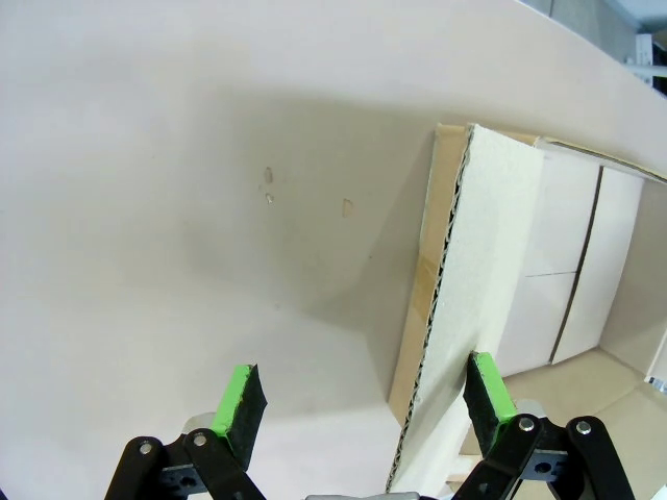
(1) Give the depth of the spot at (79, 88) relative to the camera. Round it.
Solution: 17 cm
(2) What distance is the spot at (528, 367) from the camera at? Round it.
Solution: 39 cm
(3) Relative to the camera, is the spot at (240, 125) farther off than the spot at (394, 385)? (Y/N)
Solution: N
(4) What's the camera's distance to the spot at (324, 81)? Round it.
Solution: 22 cm
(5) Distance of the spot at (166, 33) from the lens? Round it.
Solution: 17 cm
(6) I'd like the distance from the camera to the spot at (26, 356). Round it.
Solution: 21 cm
